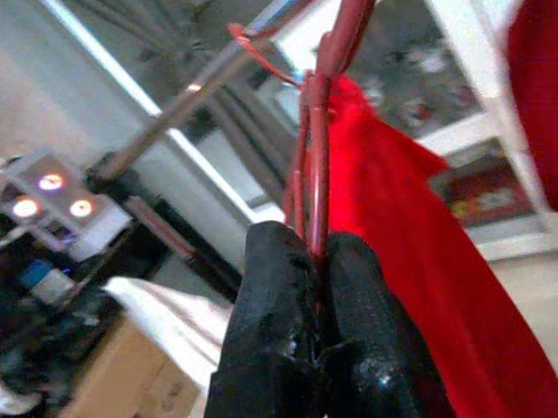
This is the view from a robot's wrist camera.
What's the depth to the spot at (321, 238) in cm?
8.6

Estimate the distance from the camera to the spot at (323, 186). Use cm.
9.3

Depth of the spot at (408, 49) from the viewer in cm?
84.9

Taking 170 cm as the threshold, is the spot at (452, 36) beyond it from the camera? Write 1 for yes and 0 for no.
0

